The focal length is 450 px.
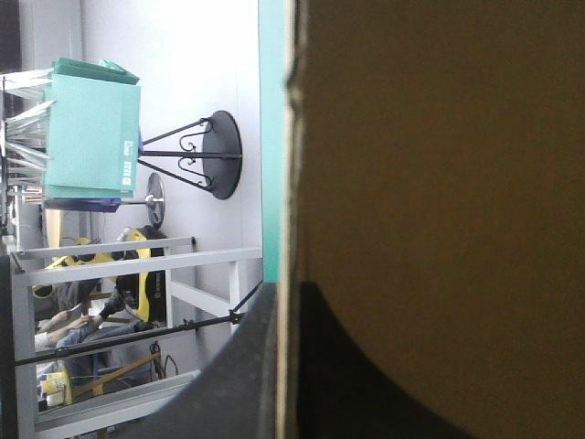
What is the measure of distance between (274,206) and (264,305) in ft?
1.430

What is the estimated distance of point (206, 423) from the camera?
60mm

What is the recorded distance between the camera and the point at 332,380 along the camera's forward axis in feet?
0.242

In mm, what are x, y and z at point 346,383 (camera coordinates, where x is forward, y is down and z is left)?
(73, 30, -9)

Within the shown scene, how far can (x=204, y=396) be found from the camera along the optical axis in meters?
0.068

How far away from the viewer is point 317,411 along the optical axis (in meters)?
0.065

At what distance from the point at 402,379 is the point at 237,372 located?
0.104 metres

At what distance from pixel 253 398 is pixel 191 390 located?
10 mm

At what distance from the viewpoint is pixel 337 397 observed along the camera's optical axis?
0.068 meters

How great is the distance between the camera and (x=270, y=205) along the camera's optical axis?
543 millimetres

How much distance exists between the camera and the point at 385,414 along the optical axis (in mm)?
64

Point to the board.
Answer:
[439, 183]

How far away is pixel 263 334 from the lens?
0.291 feet

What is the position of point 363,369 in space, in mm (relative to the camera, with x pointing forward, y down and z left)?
(77, 29, -13)
